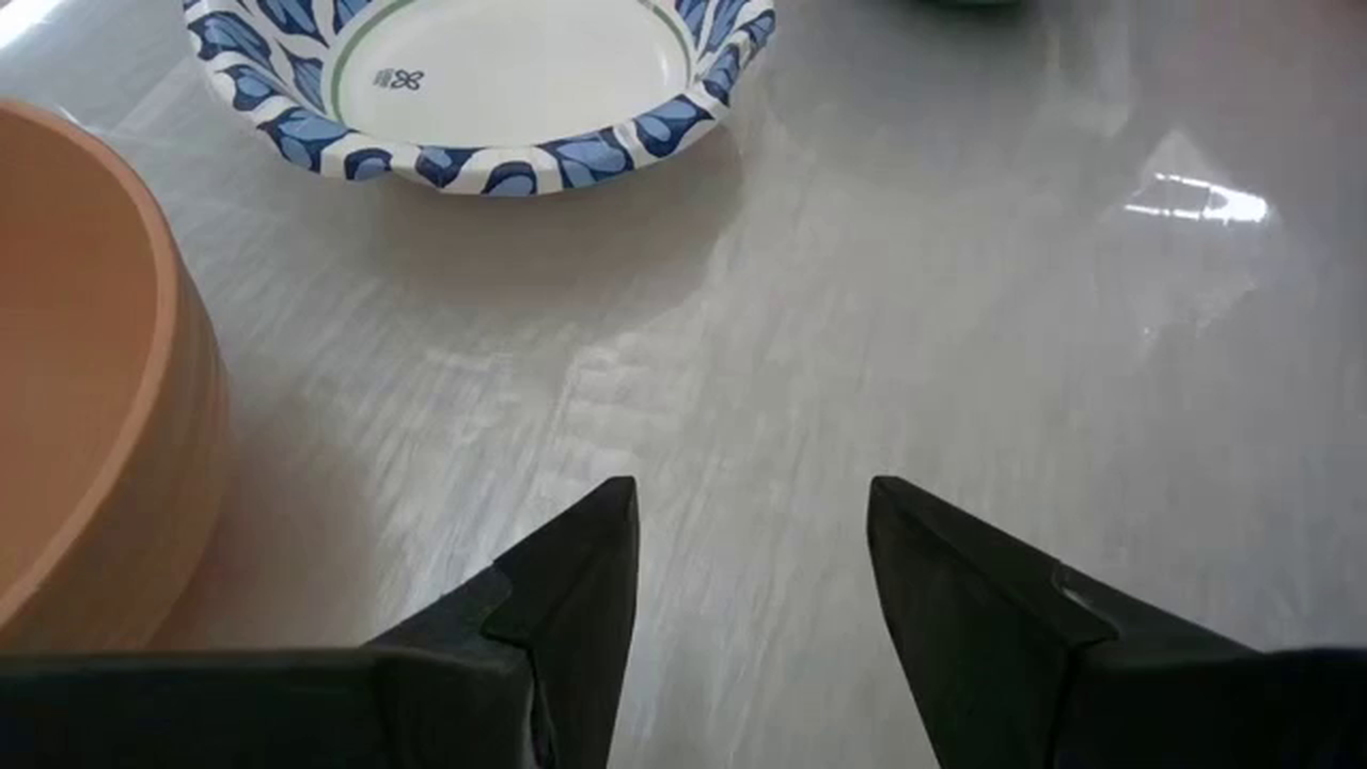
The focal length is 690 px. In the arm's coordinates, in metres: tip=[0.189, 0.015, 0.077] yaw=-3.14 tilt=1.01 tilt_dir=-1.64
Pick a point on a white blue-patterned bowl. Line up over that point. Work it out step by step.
White blue-patterned bowl: at (509, 97)
Where the gripper would land: (694, 665)
Error right in the picture ≈ -0.076 m
Error up in the picture ≈ 0.205 m
Picture right, in the arm's axes = (cos(yaw), sin(yaw)) = (cos(-3.14), sin(-3.14)) = (-1.000, -0.002)
Picture up, in the arm's axes = (-sin(yaw), cos(yaw)) = (0.002, -1.000)
Move = error right × picture right + error up × picture up = -0.076 × (-1.000, -0.002) + 0.205 × (0.002, -1.000) = (0.076, -0.205) m
New position = tip + move = (0.189, 0.015) + (0.076, -0.205) = (0.265, -0.190) m
Distance to move = √(0.076² + (-0.205)²) = 0.219 m
Lined up already (within 0.02 m)? 0.219 ≥ 0.02, so no
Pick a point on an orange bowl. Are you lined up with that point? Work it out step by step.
Orange bowl: at (112, 383)
Where the gripper would land: (694, 665)
Error right in the picture ≈ -0.162 m
Error up in the picture ≈ 0.065 m
Picture right, in the arm's axes = (cos(yaw), sin(yaw)) = (cos(-3.14), sin(-3.14)) = (-1.000, -0.002)
Picture up, in the arm's axes = (-sin(yaw), cos(yaw)) = (0.002, -1.000)
Move = error right × picture right + error up × picture up = -0.162 × (-1.000, -0.002) + 0.065 × (0.002, -1.000) = (0.162, -0.065) m
New position = tip + move = (0.189, 0.015) + (0.162, -0.065) = (0.351, -0.050) m
Distance to move = √(0.162² + (-0.065)²) = 0.175 m
Lined up (within 0.02 m)? 0.175 ≥ 0.02, so no
